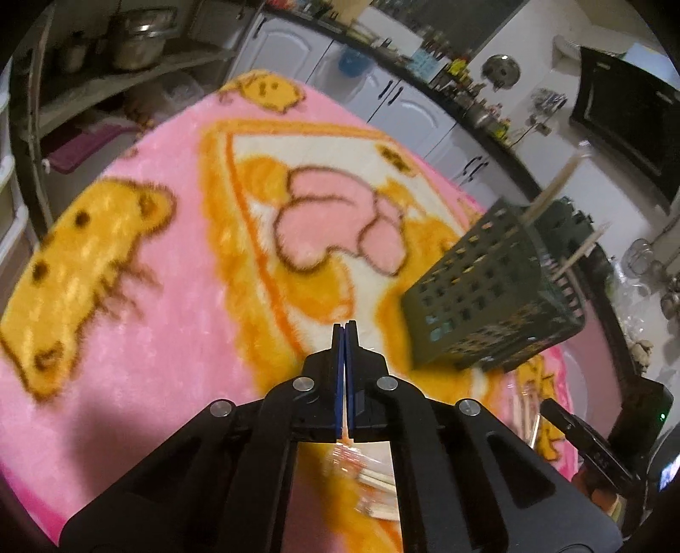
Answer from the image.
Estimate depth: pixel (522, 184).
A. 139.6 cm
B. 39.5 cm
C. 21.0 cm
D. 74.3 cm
D
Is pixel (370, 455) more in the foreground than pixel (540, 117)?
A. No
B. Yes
B
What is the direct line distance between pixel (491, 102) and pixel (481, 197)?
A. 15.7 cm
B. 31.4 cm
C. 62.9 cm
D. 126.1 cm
D
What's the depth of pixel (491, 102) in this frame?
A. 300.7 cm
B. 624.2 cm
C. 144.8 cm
C
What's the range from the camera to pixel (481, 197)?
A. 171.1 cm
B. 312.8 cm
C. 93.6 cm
C
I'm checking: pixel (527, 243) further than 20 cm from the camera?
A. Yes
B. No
B
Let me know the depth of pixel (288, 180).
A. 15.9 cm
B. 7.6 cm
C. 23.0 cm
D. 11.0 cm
C
